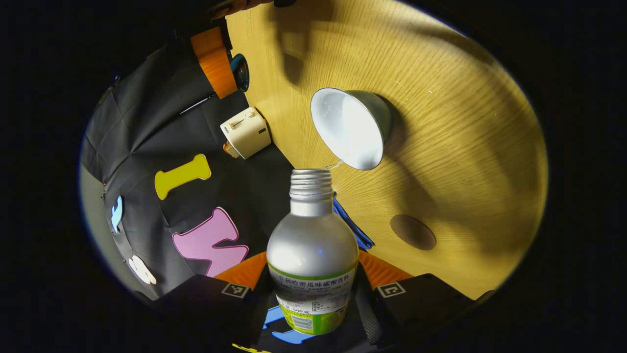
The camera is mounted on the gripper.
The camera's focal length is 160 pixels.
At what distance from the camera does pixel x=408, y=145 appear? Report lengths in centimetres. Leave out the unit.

10.3

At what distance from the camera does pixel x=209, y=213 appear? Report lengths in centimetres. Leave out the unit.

34.4

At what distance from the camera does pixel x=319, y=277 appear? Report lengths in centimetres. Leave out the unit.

7.0

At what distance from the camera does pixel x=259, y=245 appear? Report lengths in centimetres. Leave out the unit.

33.3

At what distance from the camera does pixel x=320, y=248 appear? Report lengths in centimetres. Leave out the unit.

7.6

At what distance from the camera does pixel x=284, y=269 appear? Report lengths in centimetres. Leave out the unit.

7.4

